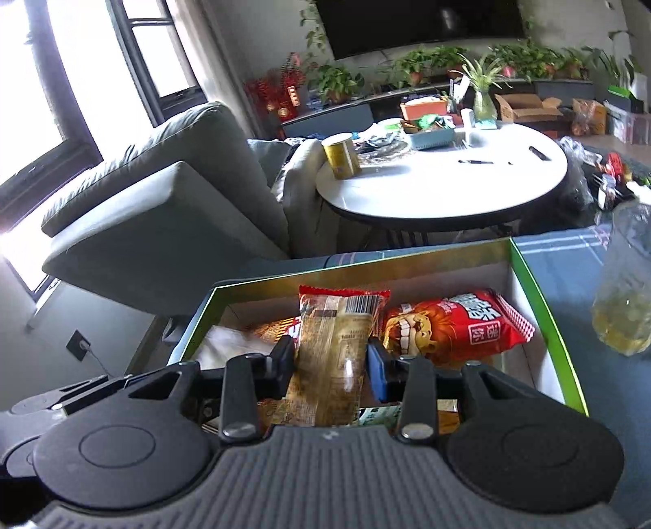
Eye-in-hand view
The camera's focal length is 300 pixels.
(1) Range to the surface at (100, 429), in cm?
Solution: 4.5
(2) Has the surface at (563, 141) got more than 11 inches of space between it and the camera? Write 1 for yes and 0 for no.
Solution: 1
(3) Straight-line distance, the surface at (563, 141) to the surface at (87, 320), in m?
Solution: 1.756
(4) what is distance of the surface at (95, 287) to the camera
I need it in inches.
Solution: 23.7
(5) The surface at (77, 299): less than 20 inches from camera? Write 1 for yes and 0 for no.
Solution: 0
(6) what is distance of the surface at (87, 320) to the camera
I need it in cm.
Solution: 84.9
